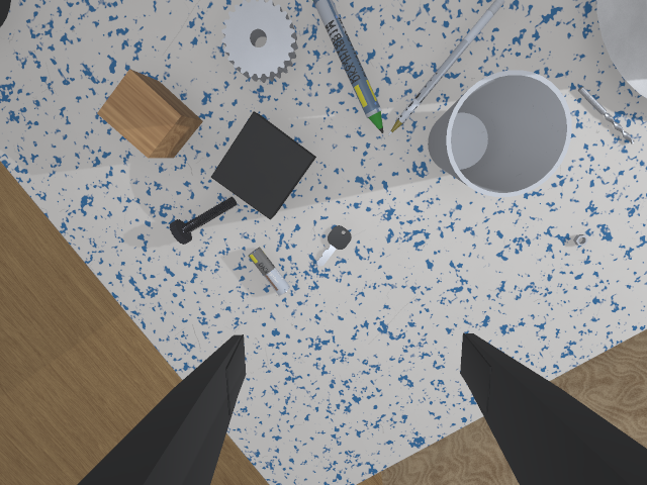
Please tell me the depth of the battery at (269, 271) as seen from the camera. [inches] 14.5 inches
How far is the bolt at (198, 221) from where the picture was taken (inches)? 14.1 inches
Estimate depth: the cup at (503, 133). [inches] 12.5 inches
The key at (335, 243) — depth (inches)? 14.6 inches
Estimate how far from the lens the pen at (448, 64) is. [inches] 13.0 inches
